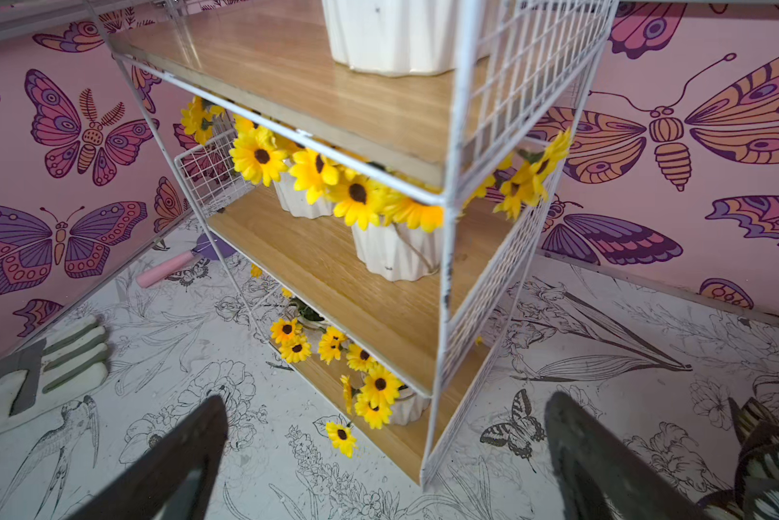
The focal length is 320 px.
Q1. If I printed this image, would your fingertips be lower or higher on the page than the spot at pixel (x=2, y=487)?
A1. higher

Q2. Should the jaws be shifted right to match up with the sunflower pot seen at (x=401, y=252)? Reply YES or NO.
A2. YES

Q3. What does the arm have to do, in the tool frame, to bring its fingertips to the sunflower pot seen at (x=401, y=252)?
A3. right: 0.4 inches / down: 1.7 inches / forward: 6.3 inches

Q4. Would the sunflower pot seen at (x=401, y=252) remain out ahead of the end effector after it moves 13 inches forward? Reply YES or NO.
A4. NO

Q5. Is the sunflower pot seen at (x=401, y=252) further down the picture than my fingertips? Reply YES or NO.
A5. NO

